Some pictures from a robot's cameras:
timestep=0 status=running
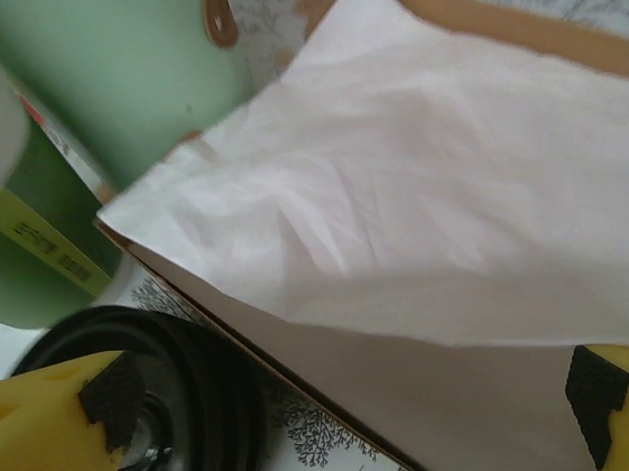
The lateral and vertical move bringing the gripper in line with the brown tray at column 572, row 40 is 114 mm right and 53 mm up.
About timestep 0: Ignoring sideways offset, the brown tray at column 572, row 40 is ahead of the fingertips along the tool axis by 167 mm.
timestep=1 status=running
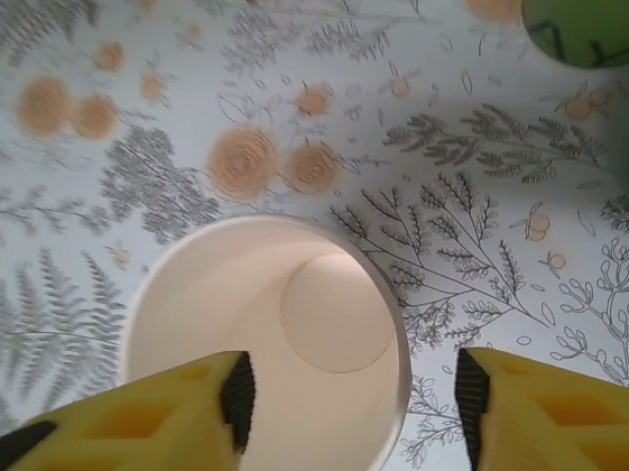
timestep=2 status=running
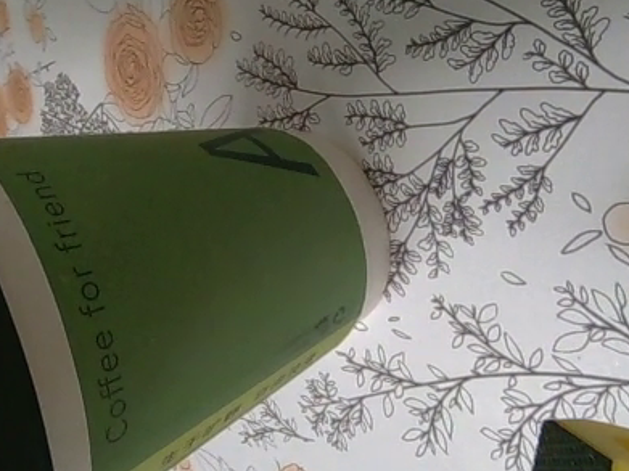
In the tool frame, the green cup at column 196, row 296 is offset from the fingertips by 13 mm left, 12 mm up and 24 mm forward.
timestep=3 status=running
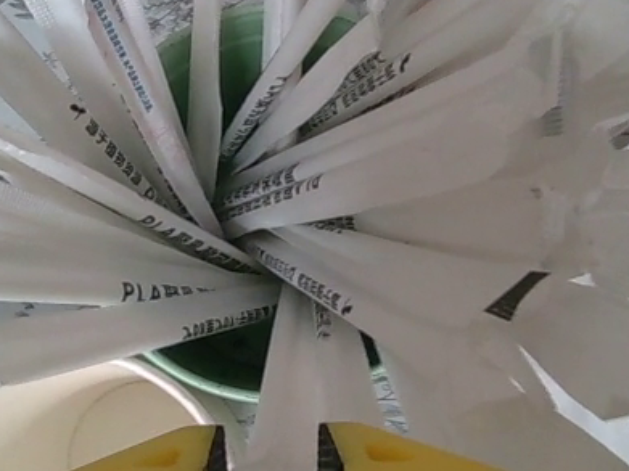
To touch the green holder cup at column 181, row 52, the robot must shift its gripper 23 mm left, 40 mm up and 102 mm forward.
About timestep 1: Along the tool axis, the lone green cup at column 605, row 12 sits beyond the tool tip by 96 mm.
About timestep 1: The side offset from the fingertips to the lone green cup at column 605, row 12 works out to 89 mm right.
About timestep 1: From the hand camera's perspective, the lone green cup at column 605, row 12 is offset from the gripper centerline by 68 mm up.
